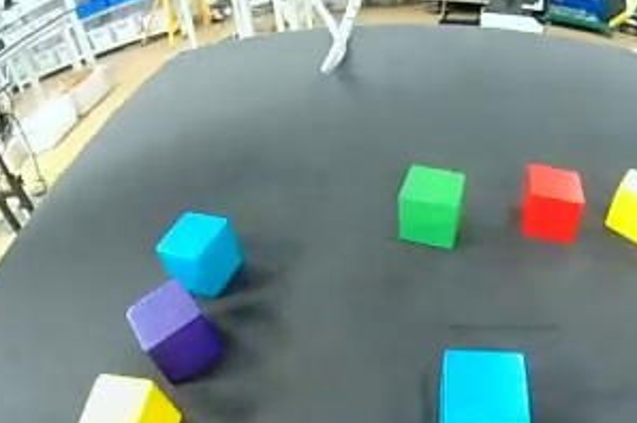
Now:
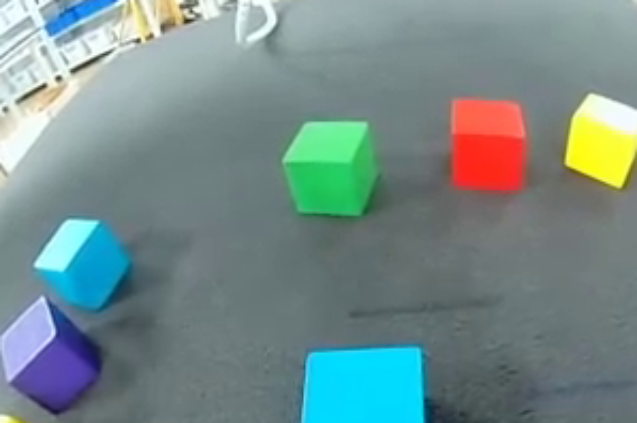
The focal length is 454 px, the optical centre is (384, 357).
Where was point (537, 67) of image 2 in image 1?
[583, 131]
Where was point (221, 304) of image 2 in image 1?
[339, 307]
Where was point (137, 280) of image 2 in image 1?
[250, 277]
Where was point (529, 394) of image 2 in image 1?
[580, 396]
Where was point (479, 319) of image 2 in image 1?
[545, 340]
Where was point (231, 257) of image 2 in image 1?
[344, 269]
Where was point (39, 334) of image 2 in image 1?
[180, 311]
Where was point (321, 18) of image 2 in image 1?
[389, 53]
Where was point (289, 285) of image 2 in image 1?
[398, 298]
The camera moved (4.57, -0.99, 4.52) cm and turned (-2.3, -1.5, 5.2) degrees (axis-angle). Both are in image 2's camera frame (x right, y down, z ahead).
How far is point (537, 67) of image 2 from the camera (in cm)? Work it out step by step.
Match in image 1: (583, 131)
Lens distortion: too large to triangulate
Depth ≈ 25.0 cm
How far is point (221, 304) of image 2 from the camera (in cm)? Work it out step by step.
Match in image 1: (339, 307)
Lens distortion: too large to triangulate
Depth ≈ 17.0 cm
